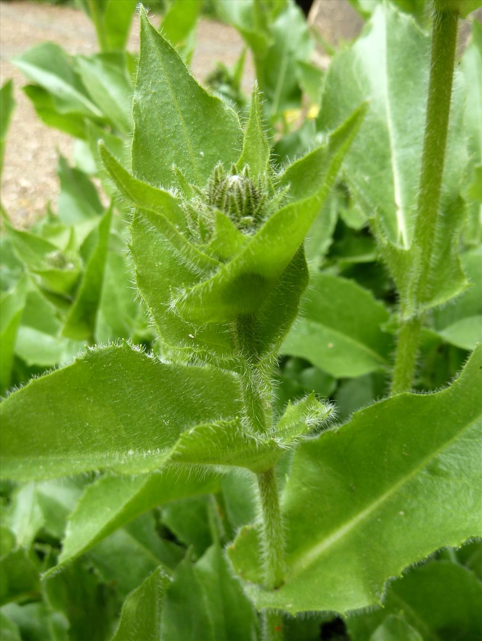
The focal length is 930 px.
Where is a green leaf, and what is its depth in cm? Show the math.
Location: (399, 152)
Edges: (376, 8), (430, 305)
Span in the image = √((430 - 376)² + (305 - 8)²) = 302 px
True span ≈ 9.7 cm
Depth = focal length · true span / span in the image = 930 · 9.7 / 302 = 29.9 cm
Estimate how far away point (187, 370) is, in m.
0.221
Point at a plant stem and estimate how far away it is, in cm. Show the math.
Location: (427, 188)
Edges: (404, 391), (448, 14)
Span in the image = √((448 - 404)² + (391 - 14)²) = 380 px
True span ≈ 10.2 cm
Depth = focal length · true span / span in the image = 930 · 10.2 / 380 = 25.0 cm
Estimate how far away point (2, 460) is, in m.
0.193
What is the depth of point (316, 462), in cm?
25.2
